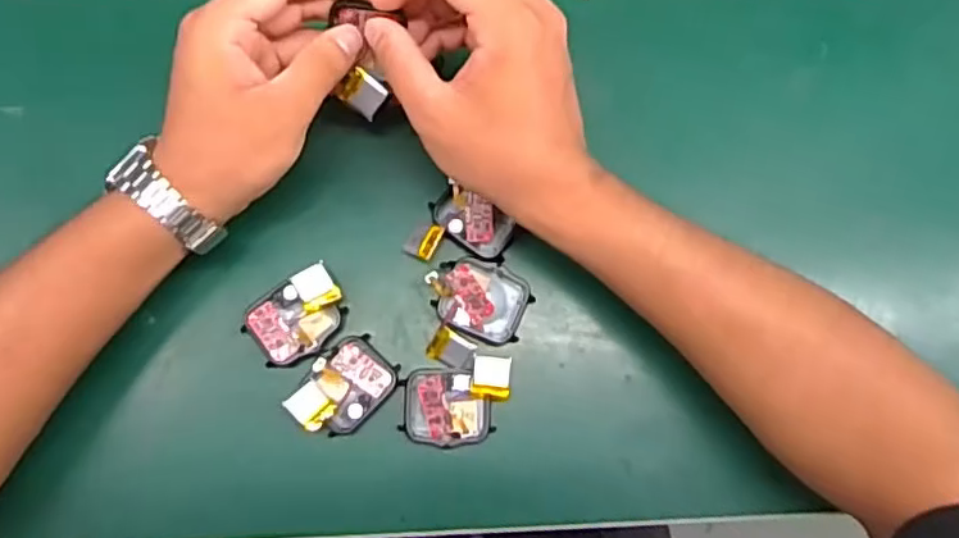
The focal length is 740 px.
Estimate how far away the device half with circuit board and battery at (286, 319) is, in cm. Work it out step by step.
Edges: (259, 347), (340, 287)
Physical size ≈ 5.1 cm
Apparent size = √((340 − 259)² + (347 − 287)²) = 101 px
Depth = focal length × physical size / apparent size = 740 × 5.1 / 101 = 37.4 cm
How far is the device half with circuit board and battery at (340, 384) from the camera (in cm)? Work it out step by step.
Edges: (302, 427), (378, 352)
Physical size ≈ 5.4 cm
Apparent size = √((378 − 302)² + (427 − 352)²) = 107 px
Depth = focal length × physical size / apparent size = 740 × 5.4 / 107 = 37.3 cm
